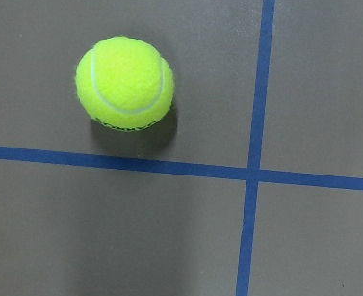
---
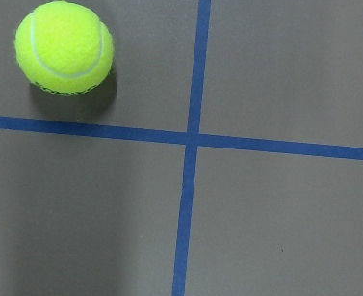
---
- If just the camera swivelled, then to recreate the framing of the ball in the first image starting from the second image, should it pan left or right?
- left
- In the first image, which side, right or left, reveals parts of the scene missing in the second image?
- left
